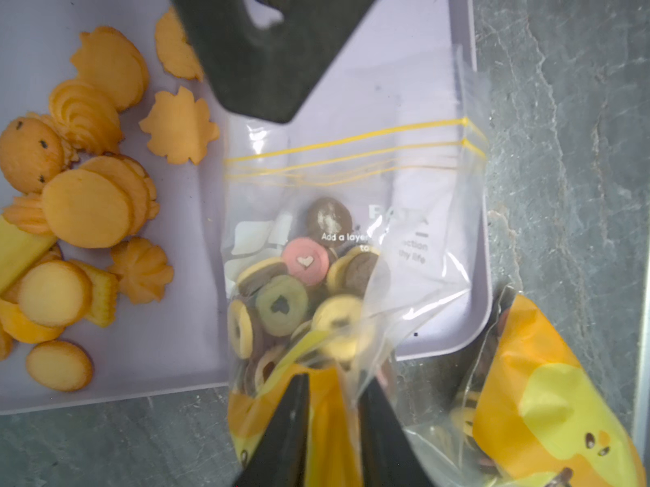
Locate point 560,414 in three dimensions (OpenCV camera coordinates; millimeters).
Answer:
(128, 87, 147)

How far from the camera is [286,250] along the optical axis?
0.537ft

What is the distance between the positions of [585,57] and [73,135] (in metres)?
0.318

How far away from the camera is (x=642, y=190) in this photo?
0.177 metres

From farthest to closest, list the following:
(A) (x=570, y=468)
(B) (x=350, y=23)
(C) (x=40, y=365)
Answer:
1. (C) (x=40, y=365)
2. (A) (x=570, y=468)
3. (B) (x=350, y=23)

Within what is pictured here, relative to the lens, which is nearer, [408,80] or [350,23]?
[350,23]

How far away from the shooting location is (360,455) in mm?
75

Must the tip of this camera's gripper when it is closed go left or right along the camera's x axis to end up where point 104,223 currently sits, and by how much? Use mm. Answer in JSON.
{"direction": "left", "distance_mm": 126}

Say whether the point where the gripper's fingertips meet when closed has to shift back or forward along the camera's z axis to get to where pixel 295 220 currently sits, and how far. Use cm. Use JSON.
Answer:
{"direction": "forward", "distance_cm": 7.2}

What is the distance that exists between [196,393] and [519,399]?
21.5 centimetres

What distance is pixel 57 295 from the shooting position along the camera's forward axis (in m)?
0.174

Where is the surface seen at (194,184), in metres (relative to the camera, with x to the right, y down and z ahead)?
(-0.086, -0.037, 0.183)

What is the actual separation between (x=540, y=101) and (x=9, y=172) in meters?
0.333

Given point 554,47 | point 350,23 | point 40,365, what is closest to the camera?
point 350,23

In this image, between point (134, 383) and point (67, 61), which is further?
point (134, 383)

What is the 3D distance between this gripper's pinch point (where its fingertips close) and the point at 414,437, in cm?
14.6

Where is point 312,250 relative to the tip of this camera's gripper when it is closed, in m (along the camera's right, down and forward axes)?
(-0.010, -0.044, 0.064)

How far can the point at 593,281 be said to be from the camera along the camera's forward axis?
7.39 inches

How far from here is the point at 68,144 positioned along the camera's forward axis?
172 millimetres

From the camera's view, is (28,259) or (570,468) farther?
(28,259)

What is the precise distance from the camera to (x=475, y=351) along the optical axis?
0.650ft

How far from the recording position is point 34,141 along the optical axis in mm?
165

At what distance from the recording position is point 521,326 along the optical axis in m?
0.170

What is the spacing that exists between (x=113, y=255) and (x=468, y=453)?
248 mm

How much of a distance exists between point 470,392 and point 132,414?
0.805ft

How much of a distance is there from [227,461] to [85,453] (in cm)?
11.1

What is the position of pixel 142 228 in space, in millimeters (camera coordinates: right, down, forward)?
(-124, -10, 189)
